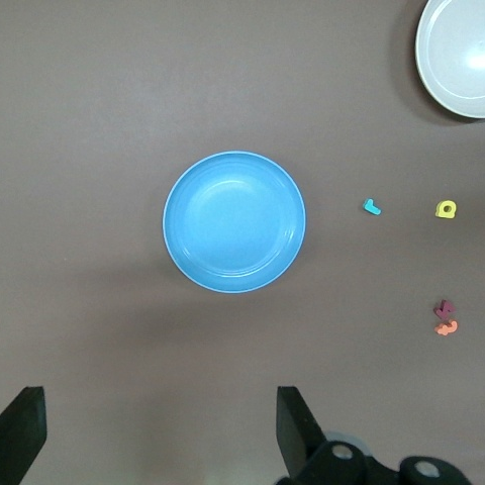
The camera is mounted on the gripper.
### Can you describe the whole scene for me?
A round blue plate sits near the middle of a plain grey-brown surface, with part of a white plate at the top right corner. Four small pieces in blue, yellow, dark pink and orange are scattered on the right side. Dark gripper parts reach in along the bottom edge.

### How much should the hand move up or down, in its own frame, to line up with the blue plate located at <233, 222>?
You need 6.2 cm up.

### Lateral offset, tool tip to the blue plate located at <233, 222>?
About 7.6 cm to the right.

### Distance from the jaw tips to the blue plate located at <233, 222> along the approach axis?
40.0 cm from the fingertips.

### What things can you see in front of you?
I can see two plates, four small colourful pieces and the dark fingers of my gripper.

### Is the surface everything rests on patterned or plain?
Plain, with soft shadows

